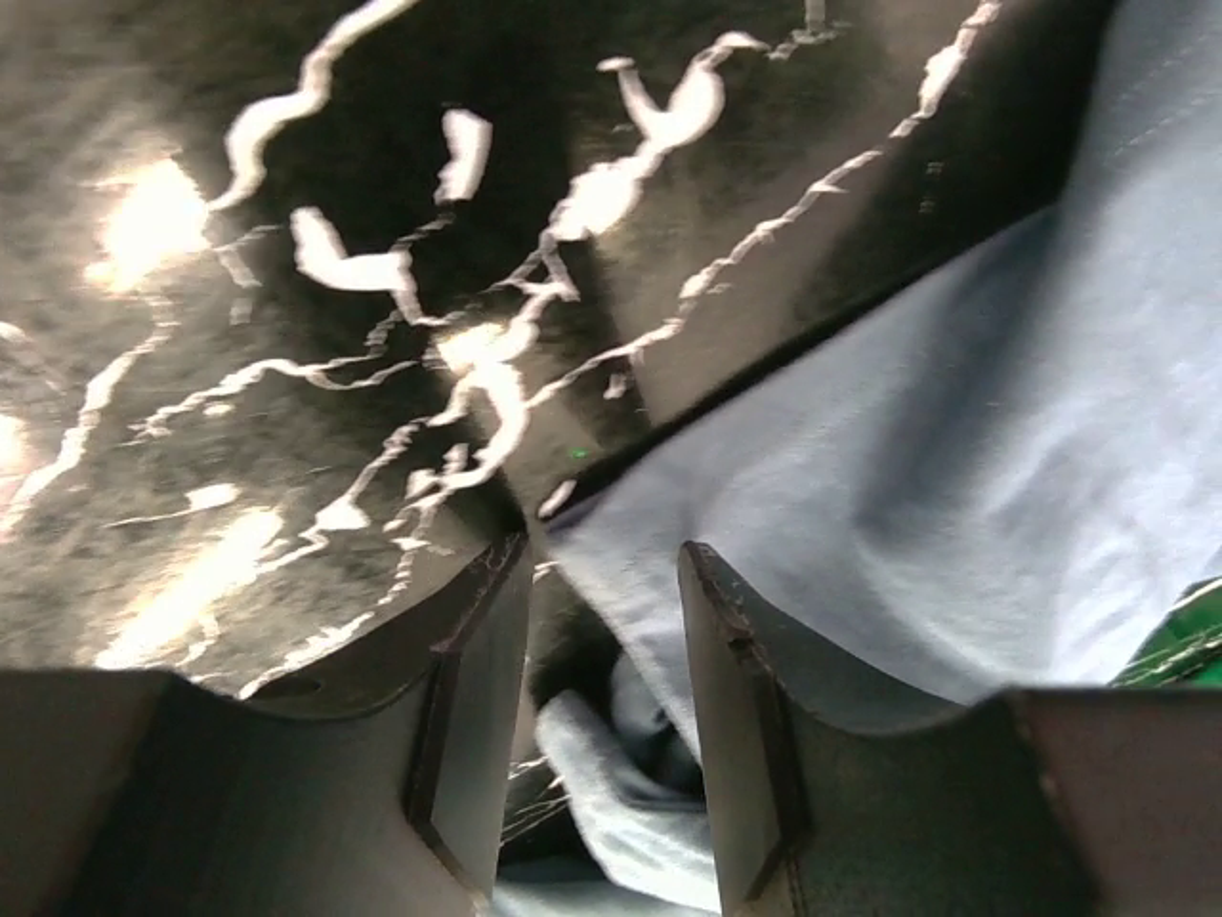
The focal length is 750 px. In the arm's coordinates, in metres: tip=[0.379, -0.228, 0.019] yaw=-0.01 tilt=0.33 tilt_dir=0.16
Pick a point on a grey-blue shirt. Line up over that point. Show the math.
Grey-blue shirt: at (917, 440)
Going straight down, the gripper lands at: (603, 558)
Gap right in the picture ≈ 0.060 m
Gap up in the picture ≈ 0.023 m
Picture right, in the arm's axes = (cos(yaw), sin(yaw)) = (cos(-0.01), sin(-0.01)) = (1.000, -0.010)
Picture up, in the arm's axes = (-sin(yaw), cos(yaw)) = (0.010, 1.000)
Move = gap right * picture right + gap up * picture up = 0.060 * (1.000, -0.010) + 0.023 * (0.010, 1.000) = (0.060, 0.022) m
Target = tip + move = (0.379, -0.228) + (0.060, 0.022) = (0.439, -0.206) m
Distance to move = sqrt(0.060^2 + 0.022^2) = 0.064 m
Lined up before moving (within 0.02 m)? 0.064 >= 0.02, so no
